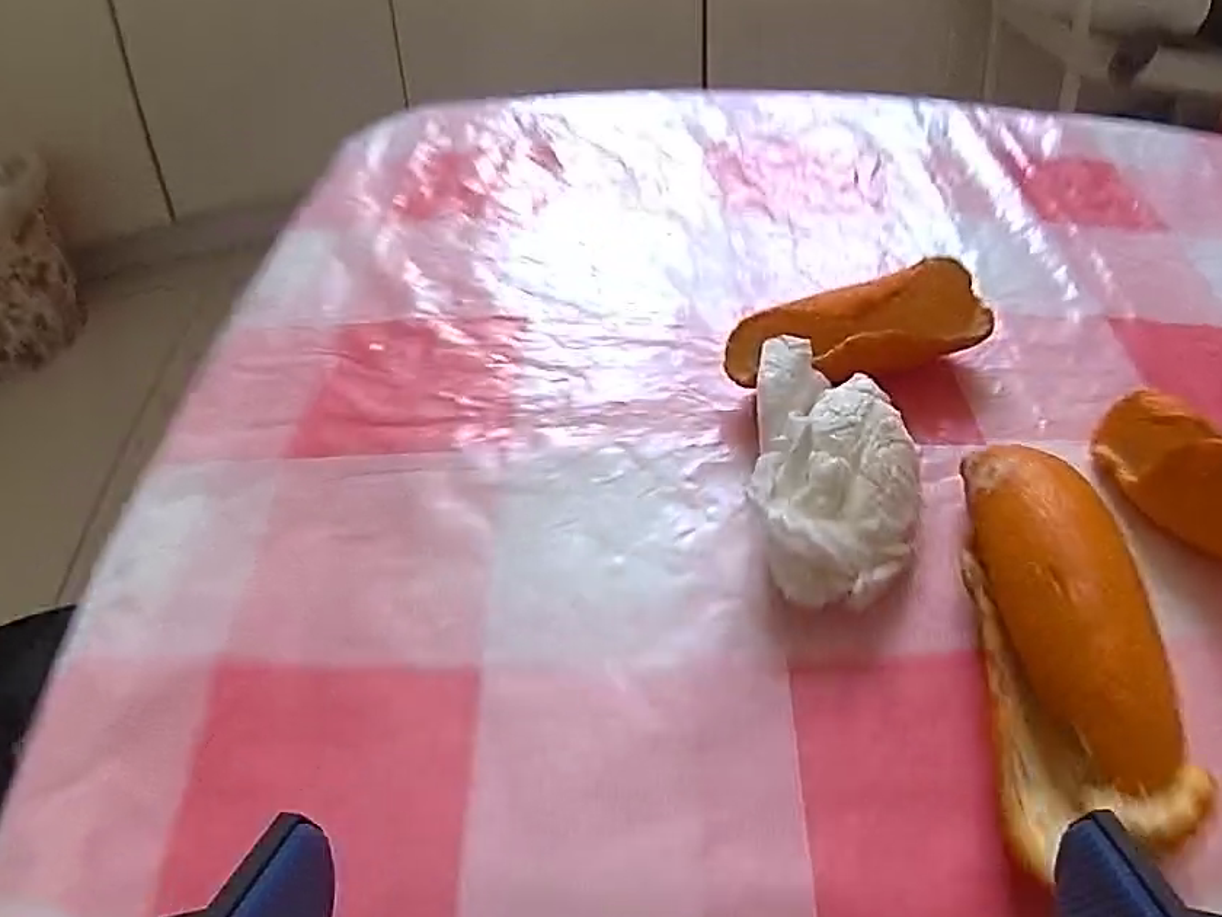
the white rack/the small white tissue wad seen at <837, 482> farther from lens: white rack
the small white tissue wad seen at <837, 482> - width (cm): 3
